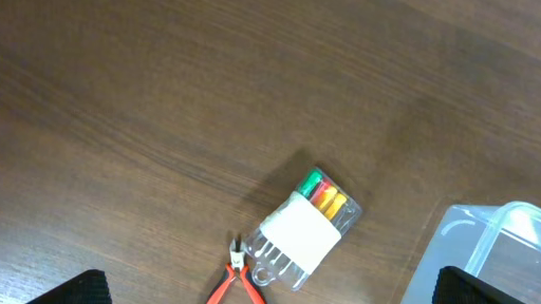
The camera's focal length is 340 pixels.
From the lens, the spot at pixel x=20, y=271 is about 35.0 cm away.
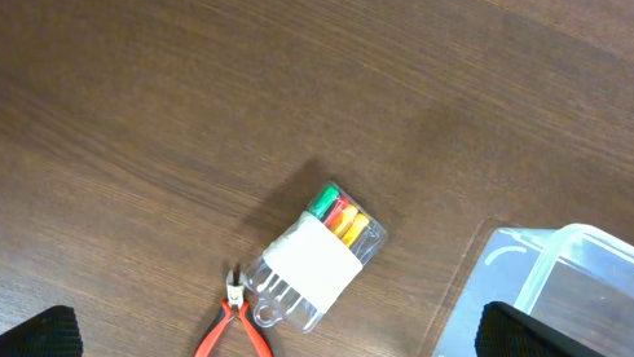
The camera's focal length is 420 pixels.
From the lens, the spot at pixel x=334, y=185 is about 35.1 cm away.
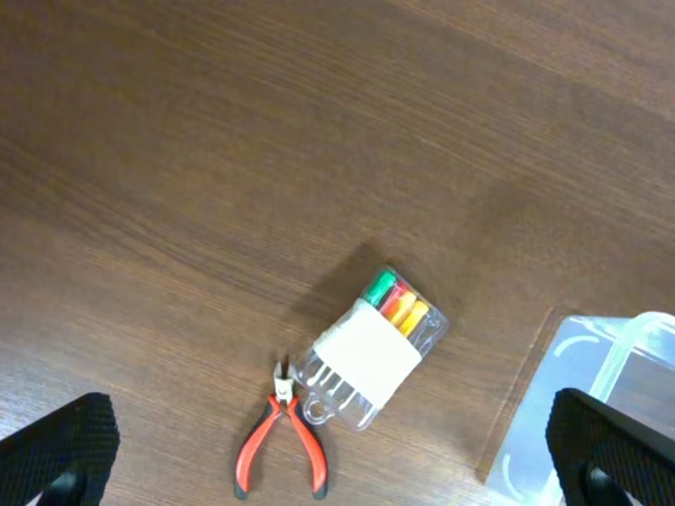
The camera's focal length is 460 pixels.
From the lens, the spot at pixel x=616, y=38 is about 39.7 cm away.
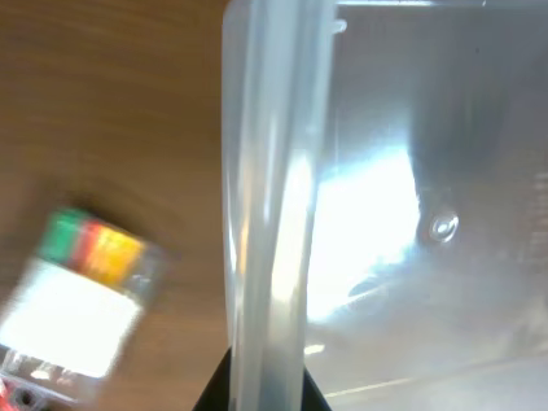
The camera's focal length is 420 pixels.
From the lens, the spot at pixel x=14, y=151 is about 26.2 cm away.
